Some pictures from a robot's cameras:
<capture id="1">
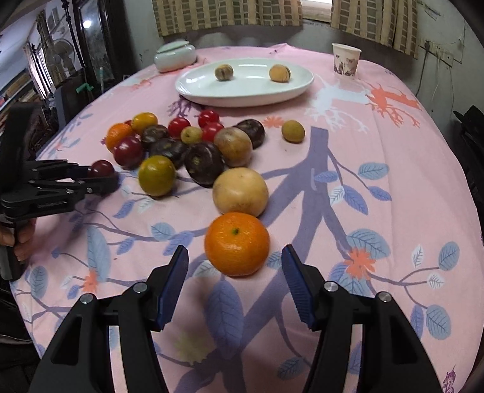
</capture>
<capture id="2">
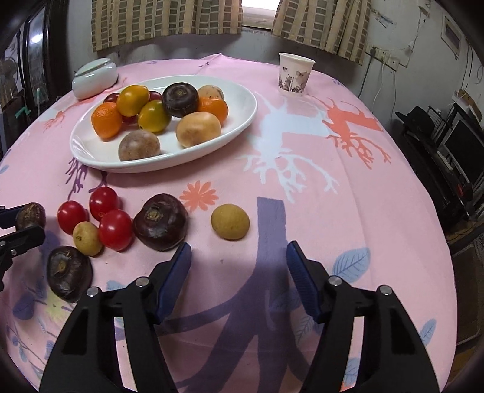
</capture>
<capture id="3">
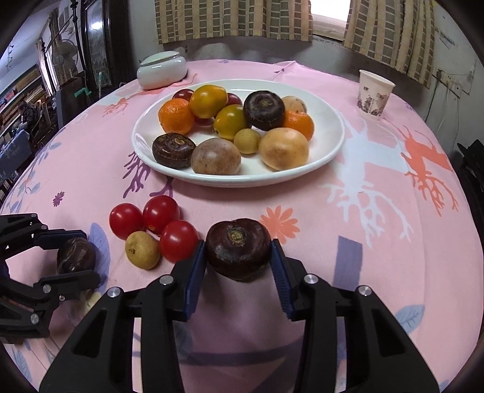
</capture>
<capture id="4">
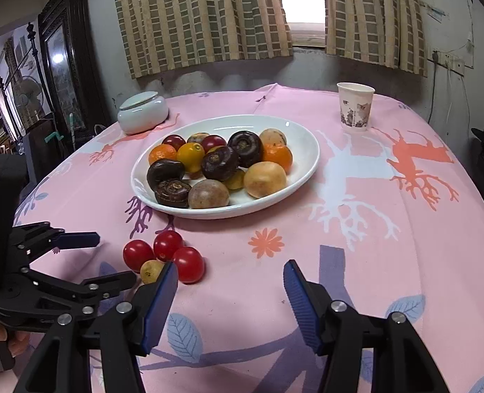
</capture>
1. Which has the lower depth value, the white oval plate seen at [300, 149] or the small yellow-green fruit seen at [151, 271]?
small yellow-green fruit
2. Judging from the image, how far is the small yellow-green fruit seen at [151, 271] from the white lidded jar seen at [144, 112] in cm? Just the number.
42.6
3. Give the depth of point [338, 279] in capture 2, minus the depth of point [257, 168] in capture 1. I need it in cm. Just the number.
-12.1
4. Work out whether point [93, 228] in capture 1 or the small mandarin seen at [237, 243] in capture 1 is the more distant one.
point [93, 228] in capture 1
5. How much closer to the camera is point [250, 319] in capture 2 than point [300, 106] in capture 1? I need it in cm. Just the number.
16.5
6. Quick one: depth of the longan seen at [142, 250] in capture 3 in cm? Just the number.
10.7
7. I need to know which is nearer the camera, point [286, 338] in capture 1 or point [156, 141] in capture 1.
point [286, 338] in capture 1
